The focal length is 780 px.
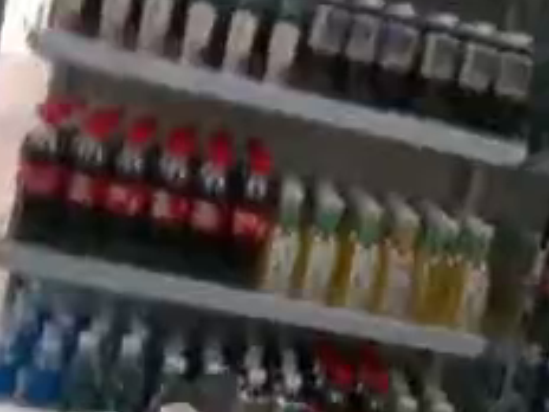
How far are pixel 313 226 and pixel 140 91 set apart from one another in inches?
19.13

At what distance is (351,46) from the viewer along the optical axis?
4.585 feet

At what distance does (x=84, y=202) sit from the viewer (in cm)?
136.3

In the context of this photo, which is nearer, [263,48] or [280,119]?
[263,48]

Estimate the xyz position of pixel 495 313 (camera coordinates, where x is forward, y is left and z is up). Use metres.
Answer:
(1.420, -0.413, -0.200)

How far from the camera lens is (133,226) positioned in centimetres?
142.1

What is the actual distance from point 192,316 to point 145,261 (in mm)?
244

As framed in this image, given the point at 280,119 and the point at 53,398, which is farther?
the point at 280,119

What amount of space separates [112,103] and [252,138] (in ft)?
0.97

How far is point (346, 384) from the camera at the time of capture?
1.42 m

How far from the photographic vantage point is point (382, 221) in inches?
55.94

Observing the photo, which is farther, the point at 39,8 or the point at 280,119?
the point at 280,119

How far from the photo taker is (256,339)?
158.3 centimetres

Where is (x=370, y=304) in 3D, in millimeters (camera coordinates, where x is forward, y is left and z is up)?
(1423, -178, -179)

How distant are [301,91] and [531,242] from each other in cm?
49.2

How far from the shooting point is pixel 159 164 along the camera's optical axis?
4.561 feet

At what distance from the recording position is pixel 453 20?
4.631 feet

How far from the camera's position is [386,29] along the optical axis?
4.594 feet

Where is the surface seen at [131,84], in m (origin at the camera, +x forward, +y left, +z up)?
(1.621, 0.286, 0.248)

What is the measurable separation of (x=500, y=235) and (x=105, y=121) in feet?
2.48

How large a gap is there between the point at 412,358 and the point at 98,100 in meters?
0.84
